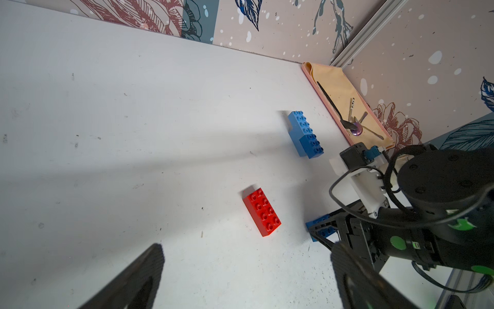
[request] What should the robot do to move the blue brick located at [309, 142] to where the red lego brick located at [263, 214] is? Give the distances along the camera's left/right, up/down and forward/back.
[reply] Left: 4.5 inches, down: 4.4 inches and back: 4.3 inches.
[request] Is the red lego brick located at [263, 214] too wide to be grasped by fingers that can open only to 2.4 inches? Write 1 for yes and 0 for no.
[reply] 0
